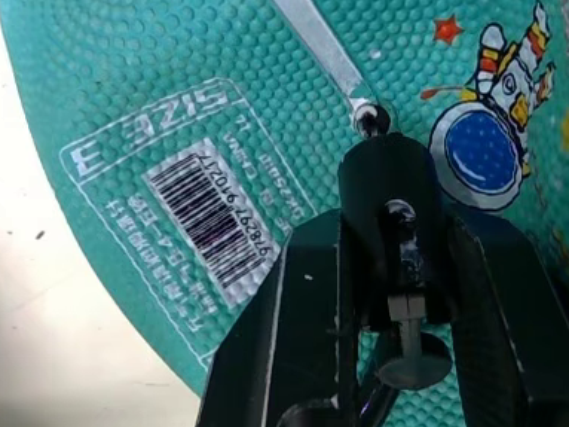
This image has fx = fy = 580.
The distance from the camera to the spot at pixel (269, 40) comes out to 10.3 cm.
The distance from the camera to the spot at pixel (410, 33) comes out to 10.2 cm.
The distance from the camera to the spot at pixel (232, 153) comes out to 10.5 cm.
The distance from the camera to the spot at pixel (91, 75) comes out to 10.4 cm.
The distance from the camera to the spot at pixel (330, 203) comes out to 10.6 cm.
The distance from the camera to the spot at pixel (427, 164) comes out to 9.4 cm.
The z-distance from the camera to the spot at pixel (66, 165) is 10.3 cm.
